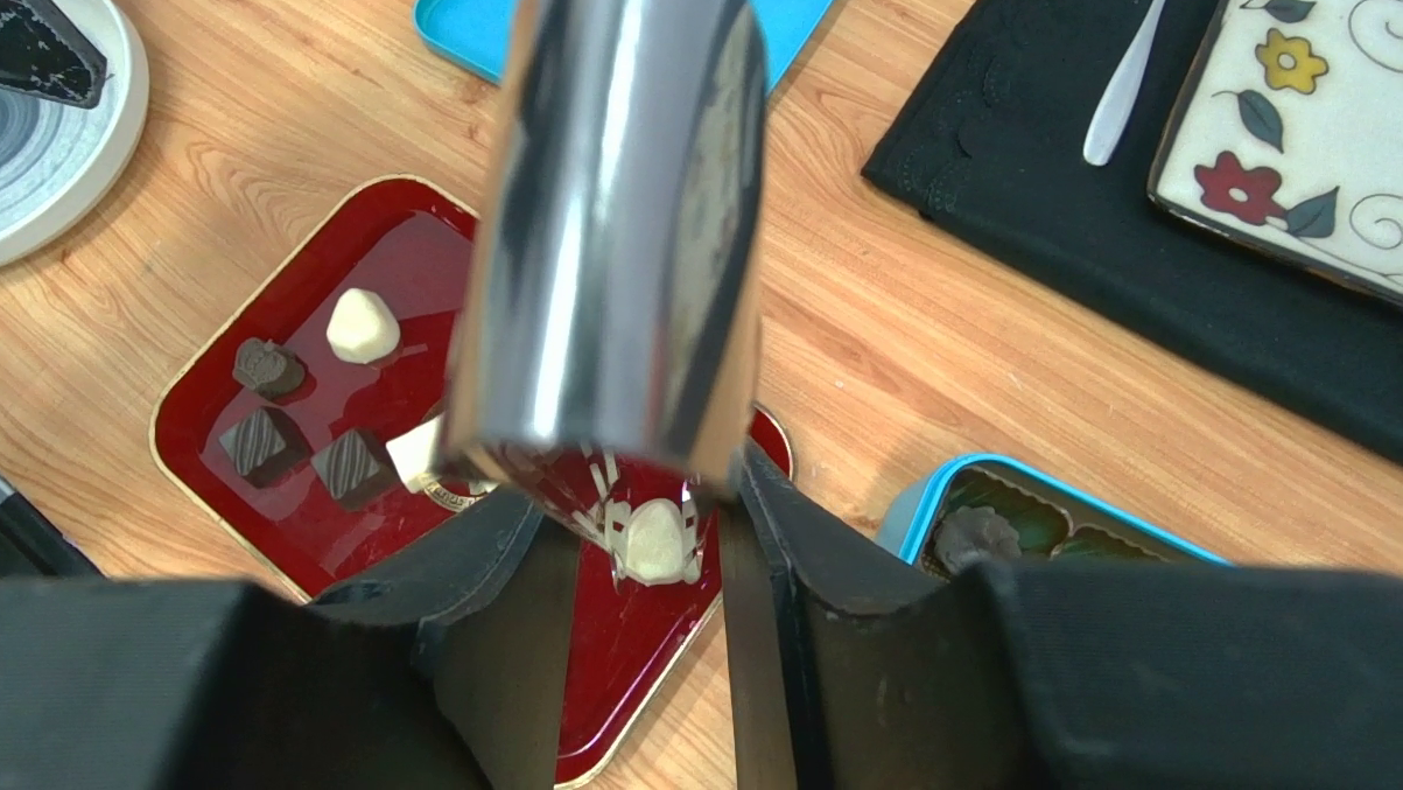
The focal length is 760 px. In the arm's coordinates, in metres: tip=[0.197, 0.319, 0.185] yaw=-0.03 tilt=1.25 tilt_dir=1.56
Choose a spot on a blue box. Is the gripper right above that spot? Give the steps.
Blue box: at (1033, 501)
Going straight down, the gripper lands at: (643, 453)
Gap right in the picture ≈ 0.127 m
Gap up in the picture ≈ 0.012 m (as if seen from straight overhead; perspective puts the point's pixel below the landing spot)
Picture right, in the arm's axes = (cos(yaw), sin(yaw)) = (cos(-0.03), sin(-0.03)) = (1.000, -0.030)
Picture up, in the arm's axes = (-sin(yaw), cos(yaw)) = (0.030, 1.000)
Move = gap right · picture right + gap up · picture up = 0.127 · (1.000, -0.030) + 0.012 · (0.030, 1.000) = (0.127, 0.008) m
Goal = tip + move = (0.197, 0.319) + (0.127, 0.008) = (0.324, 0.327) m
Distance to move = √(0.127² + 0.008²) = 0.127 m
Lined up (within 0.02 m)? 0.127 ≥ 0.02, so no
